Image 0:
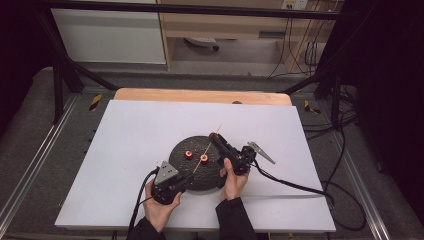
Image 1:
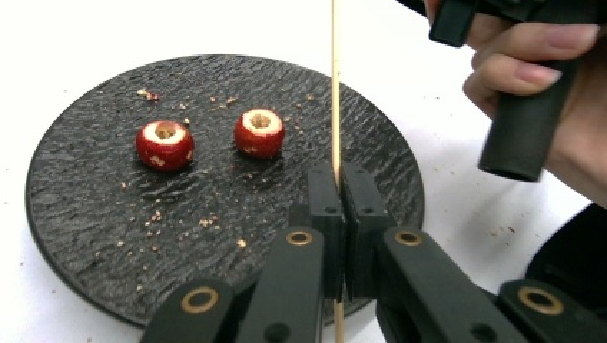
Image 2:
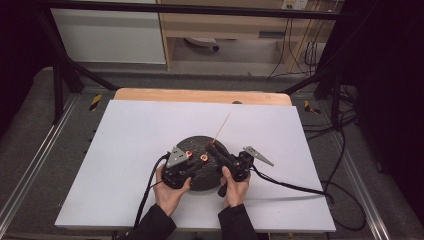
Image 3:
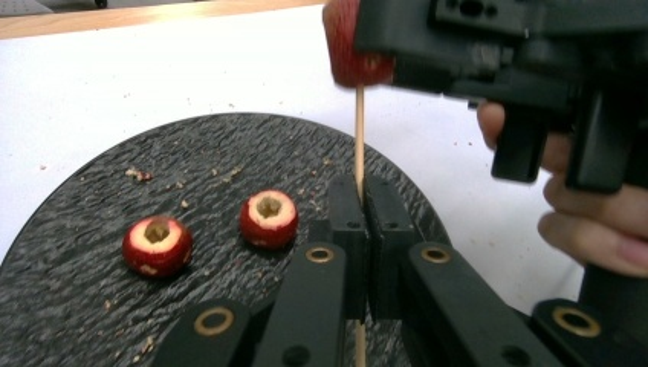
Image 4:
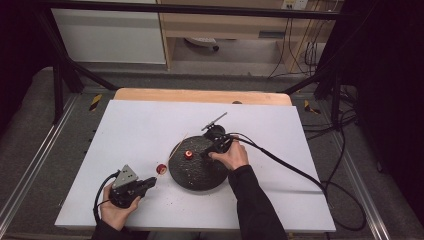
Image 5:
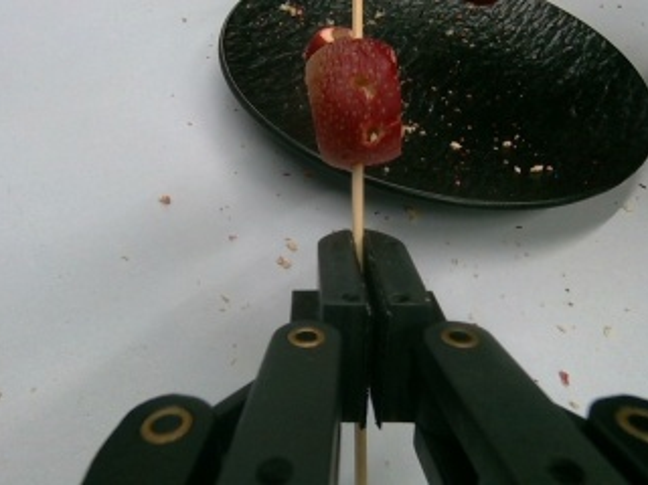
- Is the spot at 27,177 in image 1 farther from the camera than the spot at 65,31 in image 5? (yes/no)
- No.
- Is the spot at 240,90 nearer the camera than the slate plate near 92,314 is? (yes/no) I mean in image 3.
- No.
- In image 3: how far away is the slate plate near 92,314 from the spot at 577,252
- Roughly 19.0 cm.
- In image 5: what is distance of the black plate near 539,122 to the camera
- Roughly 21.0 cm.
